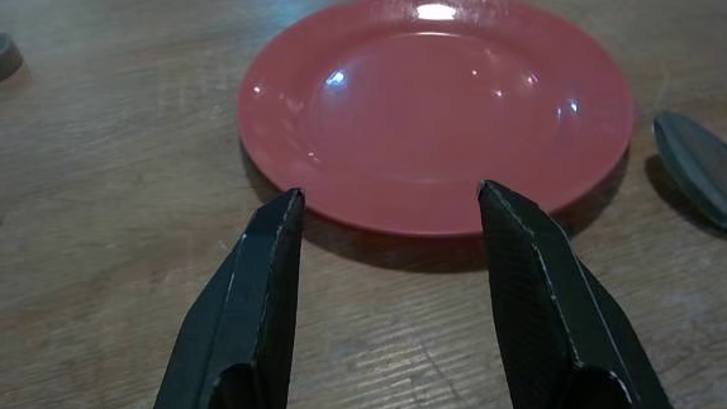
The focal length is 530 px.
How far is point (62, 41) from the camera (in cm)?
39.4
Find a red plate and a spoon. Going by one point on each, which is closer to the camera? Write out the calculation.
Red plate: at (389, 101), depth ≈ 29.7 cm
Spoon: at (704, 165), depth ≈ 23.0 cm
Comparison: 23.0 < 29.7
Answer: spoon
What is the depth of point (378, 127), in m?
0.282
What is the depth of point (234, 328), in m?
0.069
